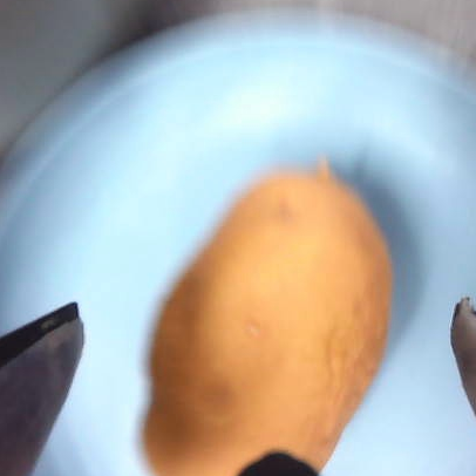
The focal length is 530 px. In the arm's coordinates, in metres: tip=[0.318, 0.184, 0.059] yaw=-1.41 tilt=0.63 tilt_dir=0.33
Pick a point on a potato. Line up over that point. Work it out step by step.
Potato: pixel (272, 335)
Spot straight below the gripper: (269, 317)
Error right in the picture ≈ 0.002 m
Error up in the picture ≈ -0.004 m
Picture right, in the arm's axes = (cos(yaw), sin(yaw)) = (cos(-1.41), sin(-1.41)) = (0.160, -0.987)
Picture up, in the arm's axes = (-sin(yaw), cos(yaw)) = (0.987, 0.160)
Move = error right × picture right + error up × picture up = 0.002 × (0.160, -0.987) + (-0.004) × (0.987, 0.160) = (-0.004, -0.003) m
Goal = tip + move = (0.318, 0.184) + (-0.004, -0.003) = (0.314, 0.181) m
Length of the move = √((-0.004)² + (-0.003)²) = 0.005 m
Lined up already (within 0.02 m)? 0.005 < 0.02, so yes
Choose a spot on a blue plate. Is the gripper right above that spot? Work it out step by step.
Blue plate: pixel (471, 147)
Spot straight below the gripper: (269, 317)
Error right in the picture ≈ 0.063 m
Error up in the picture ≈ 0.058 m
Picture right, in the arm's axes = (cos(yaw), sin(yaw)) = (cos(-1.41), sin(-1.41)) = (0.160, -0.987)
Picture up, in the arm's axes = (-sin(yaw), cos(yaw)) = (0.987, 0.160)
Move = error right × picture right + error up × picture up = 0.063 × (0.160, -0.987) + 0.058 × (0.987, 0.160) = (0.067, -0.053) m
Goal = tip + move = (0.318, 0.184) + (0.067, -0.053) = (0.385, 0.131) m
Length of the move = √(0.067² + (-0.053)²) = 0.085 m
Lined up (within 0.02 m)? 0.085 ≥ 0.02, so no
